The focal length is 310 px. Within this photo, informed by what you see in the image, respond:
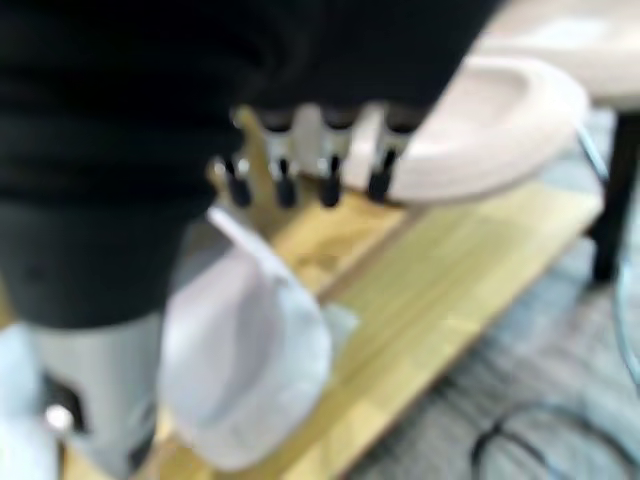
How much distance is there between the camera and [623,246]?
0.339m

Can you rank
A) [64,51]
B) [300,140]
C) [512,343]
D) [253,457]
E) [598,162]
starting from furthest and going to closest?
[512,343]
[598,162]
[300,140]
[253,457]
[64,51]

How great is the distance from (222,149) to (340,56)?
0.103 feet

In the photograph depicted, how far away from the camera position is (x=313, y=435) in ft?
1.067

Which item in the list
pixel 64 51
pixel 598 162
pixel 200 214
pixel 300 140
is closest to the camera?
pixel 64 51

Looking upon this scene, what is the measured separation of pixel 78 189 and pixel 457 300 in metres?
0.352

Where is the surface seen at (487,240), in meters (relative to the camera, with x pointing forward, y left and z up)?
(0.366, -0.210, 0.017)

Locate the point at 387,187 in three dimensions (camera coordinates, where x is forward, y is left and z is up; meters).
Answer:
(0.134, -0.035, 0.029)

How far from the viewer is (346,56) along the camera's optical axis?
6.5 cm

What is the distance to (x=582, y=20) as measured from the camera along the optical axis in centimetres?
16.3

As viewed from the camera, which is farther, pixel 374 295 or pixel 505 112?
pixel 374 295

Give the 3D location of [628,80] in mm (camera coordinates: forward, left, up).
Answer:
(140, -147, 80)

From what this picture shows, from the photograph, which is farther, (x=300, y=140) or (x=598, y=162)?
(x=598, y=162)

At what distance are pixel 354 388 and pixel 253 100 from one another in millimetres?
319

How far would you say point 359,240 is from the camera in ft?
0.594

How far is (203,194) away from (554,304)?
46.9cm

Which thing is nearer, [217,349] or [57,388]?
[57,388]

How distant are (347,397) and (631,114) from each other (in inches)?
13.28

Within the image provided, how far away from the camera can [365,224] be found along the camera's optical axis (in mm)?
185

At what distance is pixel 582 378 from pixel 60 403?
0.442m

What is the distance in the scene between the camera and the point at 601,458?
28.2cm

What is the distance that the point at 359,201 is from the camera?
200 millimetres

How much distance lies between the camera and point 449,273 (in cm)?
36.1
